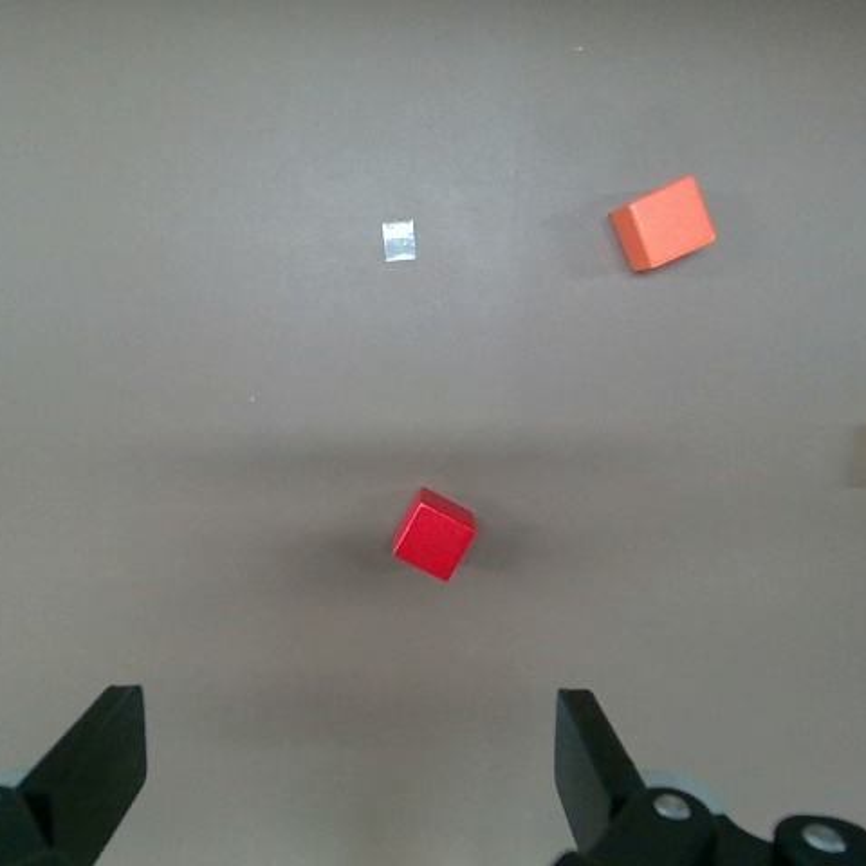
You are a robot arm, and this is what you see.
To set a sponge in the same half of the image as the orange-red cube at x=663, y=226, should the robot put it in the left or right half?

Right

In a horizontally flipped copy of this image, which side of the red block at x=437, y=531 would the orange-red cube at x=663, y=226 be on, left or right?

Left

